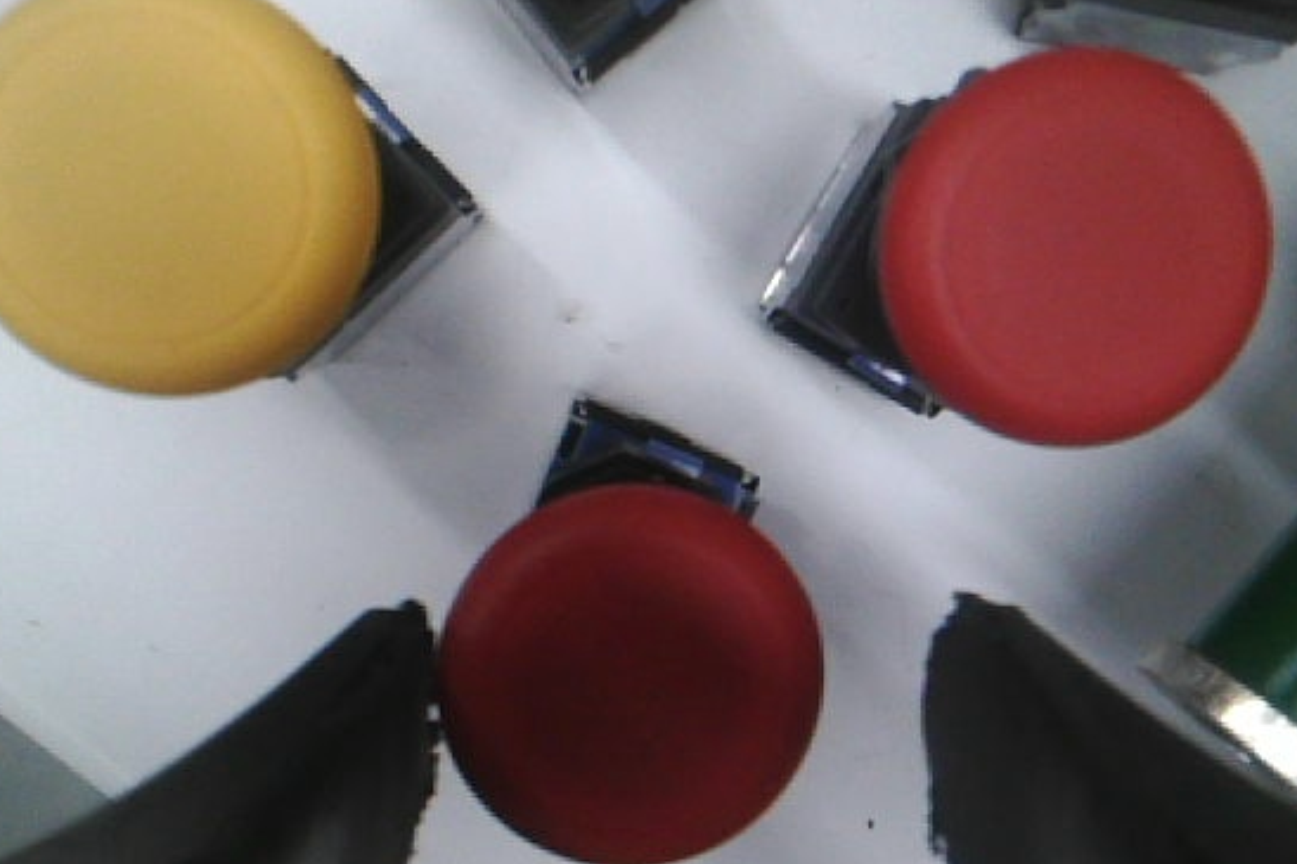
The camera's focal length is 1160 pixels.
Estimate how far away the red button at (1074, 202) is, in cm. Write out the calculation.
Real size ~ 3.8 cm
Opposite edges: (1074, 50), (1074, 443)
Size in the image = 443 - 50 = 393 px
Distance from the camera = focal length * real size / size in the image = 1160 * 3.8 / 393 = 11.2 cm
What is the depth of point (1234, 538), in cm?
19.5
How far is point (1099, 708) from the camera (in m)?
0.096
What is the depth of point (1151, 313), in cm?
11.2
